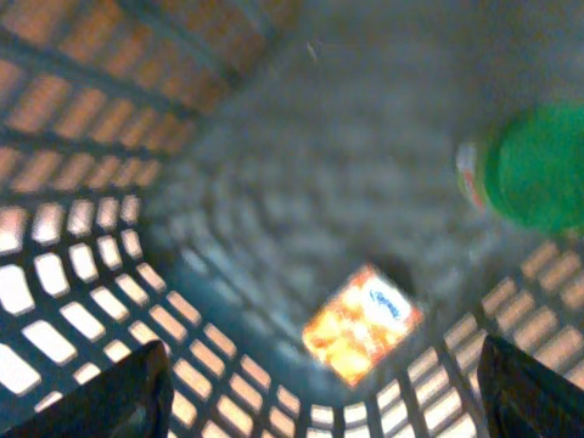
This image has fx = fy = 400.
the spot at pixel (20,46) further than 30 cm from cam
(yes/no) no
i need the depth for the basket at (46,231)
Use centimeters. 22.3 cm
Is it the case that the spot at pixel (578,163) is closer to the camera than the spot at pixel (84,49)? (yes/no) no
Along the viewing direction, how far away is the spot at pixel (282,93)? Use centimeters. 28.3 cm
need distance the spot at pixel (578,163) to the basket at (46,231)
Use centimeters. 27.9 cm
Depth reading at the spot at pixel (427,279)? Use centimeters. 28.9 cm
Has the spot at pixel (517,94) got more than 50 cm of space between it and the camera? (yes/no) no
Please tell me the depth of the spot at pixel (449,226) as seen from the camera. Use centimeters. 28.1 cm
